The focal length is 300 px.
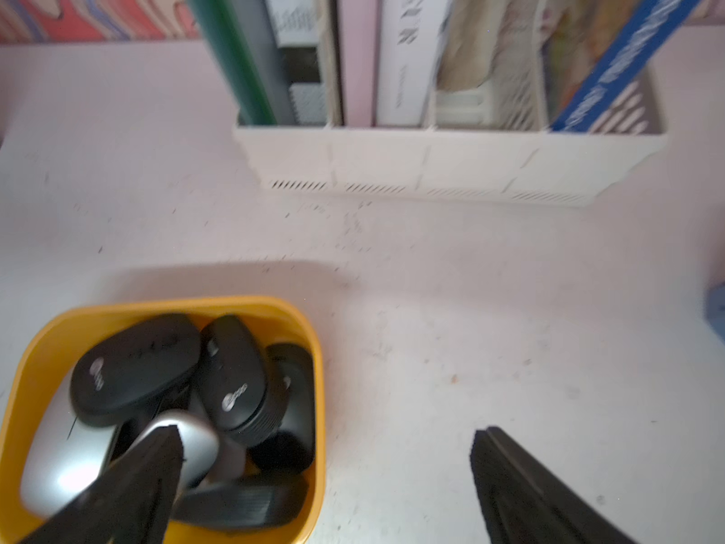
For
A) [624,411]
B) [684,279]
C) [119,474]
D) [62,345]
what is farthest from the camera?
[684,279]

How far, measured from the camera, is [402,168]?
28.8 centimetres

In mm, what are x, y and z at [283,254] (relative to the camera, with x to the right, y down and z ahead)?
(-83, -17, 310)

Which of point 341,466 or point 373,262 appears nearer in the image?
point 341,466

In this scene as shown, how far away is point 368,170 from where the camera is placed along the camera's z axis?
29.3 cm

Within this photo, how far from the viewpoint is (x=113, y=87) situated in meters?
0.377

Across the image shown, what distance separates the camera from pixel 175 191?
0.332 meters

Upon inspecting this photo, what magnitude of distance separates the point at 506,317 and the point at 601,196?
6.07 inches

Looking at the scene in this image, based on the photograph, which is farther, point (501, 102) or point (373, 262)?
point (501, 102)

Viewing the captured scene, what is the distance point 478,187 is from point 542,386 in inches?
6.88

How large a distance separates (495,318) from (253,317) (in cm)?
21.6

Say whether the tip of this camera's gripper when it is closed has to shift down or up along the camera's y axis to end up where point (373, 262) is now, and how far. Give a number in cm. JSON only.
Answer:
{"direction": "up", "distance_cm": 5.9}

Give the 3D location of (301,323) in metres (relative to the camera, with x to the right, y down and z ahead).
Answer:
(-0.047, 0.036, 0.225)

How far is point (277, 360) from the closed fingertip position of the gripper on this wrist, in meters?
0.171

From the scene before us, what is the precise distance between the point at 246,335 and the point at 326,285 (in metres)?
0.094

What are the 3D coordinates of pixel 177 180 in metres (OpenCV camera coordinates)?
(-0.217, -0.100, 0.336)

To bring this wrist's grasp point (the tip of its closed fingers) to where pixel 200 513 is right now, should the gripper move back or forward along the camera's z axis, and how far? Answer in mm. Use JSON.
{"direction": "forward", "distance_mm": 89}

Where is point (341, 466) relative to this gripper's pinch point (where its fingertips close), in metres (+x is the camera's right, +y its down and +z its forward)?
(-0.010, 0.102, 0.162)

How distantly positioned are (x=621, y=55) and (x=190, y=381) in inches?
13.72

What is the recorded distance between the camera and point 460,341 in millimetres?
286

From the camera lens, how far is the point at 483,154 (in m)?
0.265

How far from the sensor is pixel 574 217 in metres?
0.321

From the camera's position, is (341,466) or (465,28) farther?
(465,28)

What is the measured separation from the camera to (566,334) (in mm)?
289

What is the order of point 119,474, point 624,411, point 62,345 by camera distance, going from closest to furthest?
point 119,474 < point 62,345 < point 624,411

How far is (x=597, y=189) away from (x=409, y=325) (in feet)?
0.669

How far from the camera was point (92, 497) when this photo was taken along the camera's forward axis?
0.061 m
